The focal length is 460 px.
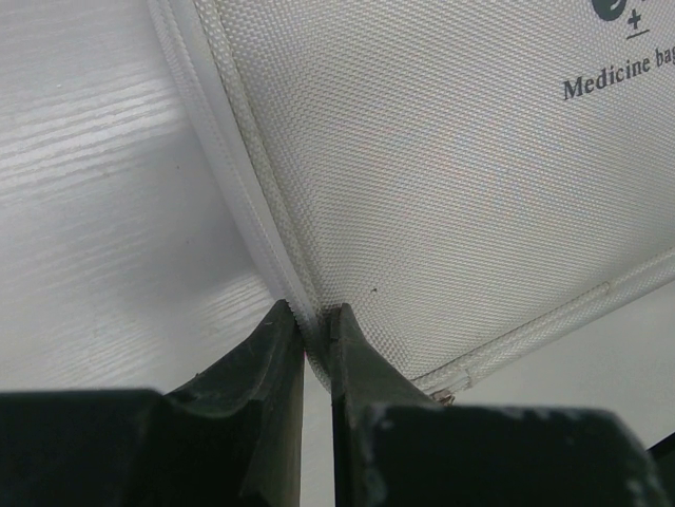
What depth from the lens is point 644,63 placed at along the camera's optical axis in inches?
7.00

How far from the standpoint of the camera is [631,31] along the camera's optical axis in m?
0.173

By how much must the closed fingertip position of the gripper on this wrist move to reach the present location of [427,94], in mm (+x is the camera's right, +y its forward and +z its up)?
(36, 1, 70)

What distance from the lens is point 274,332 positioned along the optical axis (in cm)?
11.2

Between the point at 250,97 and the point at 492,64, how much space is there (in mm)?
84

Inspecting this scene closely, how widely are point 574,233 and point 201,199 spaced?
157 mm

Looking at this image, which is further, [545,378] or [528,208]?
[545,378]

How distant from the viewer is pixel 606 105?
17.5 centimetres

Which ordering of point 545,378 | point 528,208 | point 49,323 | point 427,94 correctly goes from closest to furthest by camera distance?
point 427,94
point 528,208
point 49,323
point 545,378

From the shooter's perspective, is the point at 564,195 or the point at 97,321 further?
the point at 97,321

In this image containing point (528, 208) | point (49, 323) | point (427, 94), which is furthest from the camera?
point (49, 323)

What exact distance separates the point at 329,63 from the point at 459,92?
0.151ft

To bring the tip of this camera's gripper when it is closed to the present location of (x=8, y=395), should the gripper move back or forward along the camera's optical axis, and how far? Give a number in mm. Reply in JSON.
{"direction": "back", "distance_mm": 116}

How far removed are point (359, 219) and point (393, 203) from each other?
0.014 metres

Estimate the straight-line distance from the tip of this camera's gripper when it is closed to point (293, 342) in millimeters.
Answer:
45

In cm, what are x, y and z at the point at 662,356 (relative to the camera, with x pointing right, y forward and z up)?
(24.0, 33.6, -7.6)

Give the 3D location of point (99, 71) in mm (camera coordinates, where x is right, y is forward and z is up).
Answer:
(-96, 182, 73)

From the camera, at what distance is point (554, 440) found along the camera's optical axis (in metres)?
0.031

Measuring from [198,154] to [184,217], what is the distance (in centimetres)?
2.8

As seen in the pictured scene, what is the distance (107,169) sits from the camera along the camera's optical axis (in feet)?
0.624

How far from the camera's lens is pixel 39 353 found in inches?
7.71

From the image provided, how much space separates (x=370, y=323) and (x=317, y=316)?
0.88 inches

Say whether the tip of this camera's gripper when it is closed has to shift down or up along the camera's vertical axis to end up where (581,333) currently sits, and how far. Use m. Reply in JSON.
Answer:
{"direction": "down", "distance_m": 0.035}

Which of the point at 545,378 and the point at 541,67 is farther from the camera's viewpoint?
the point at 545,378

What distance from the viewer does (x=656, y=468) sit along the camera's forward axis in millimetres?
360

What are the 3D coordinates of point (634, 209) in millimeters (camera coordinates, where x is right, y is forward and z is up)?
(122, 188, 18)

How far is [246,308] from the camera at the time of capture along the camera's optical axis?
22.3 cm
